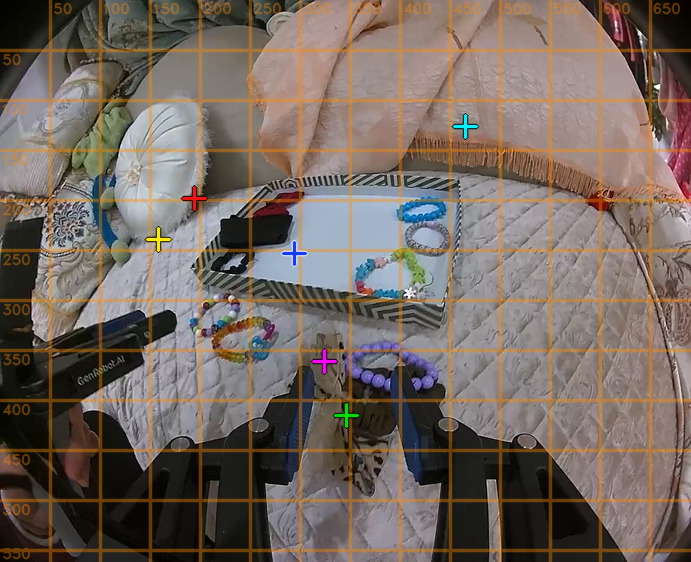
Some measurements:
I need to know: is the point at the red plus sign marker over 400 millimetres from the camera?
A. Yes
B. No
A

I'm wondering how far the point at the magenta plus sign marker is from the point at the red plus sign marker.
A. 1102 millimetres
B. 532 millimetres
B

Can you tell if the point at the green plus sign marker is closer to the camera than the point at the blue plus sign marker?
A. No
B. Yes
B

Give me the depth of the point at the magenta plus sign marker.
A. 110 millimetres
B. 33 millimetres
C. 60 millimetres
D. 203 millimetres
D

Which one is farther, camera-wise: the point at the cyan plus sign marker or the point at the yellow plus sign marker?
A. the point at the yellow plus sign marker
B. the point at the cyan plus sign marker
A

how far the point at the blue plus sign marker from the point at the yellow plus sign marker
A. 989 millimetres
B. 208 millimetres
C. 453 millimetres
C

